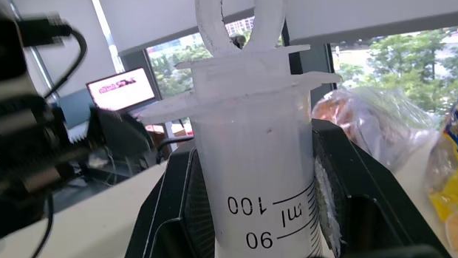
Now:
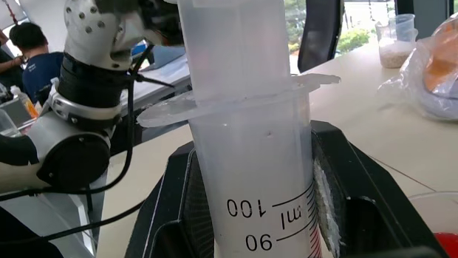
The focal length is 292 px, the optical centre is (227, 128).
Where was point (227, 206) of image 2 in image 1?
moved
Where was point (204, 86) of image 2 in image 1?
moved
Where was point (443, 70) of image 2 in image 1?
hidden
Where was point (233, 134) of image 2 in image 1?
moved
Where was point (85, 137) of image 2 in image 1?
out of view
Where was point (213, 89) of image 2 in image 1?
moved
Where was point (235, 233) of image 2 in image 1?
moved
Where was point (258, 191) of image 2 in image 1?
moved
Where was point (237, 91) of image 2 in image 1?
moved
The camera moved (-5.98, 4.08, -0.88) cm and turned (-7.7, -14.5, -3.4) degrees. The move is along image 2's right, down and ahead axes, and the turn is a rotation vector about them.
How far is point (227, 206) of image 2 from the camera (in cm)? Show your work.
Match in image 1: it moved, so can't triangulate
Estimated depth ≈ 7.7 cm
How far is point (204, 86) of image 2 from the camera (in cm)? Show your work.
Match in image 1: it moved, so can't triangulate
Estimated depth ≈ 7.5 cm
